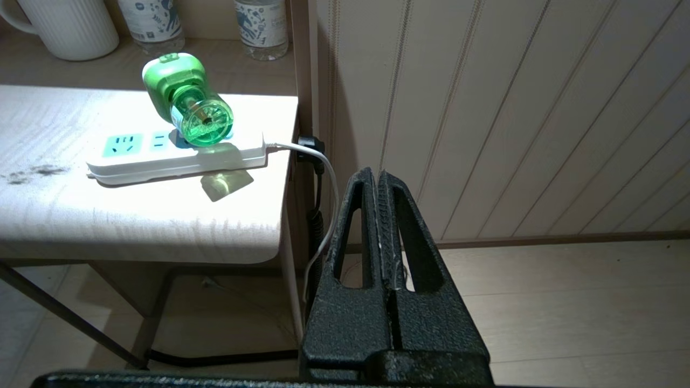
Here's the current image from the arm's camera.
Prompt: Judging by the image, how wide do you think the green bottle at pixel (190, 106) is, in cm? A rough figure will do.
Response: Something like 5 centimeters.

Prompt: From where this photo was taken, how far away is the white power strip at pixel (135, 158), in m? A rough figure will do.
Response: That's 0.33 meters.

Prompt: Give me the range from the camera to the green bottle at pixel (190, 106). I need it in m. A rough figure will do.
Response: Somewhere near 0.29 meters.

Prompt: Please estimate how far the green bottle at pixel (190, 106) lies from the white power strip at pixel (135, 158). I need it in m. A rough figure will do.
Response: It's about 0.09 meters.

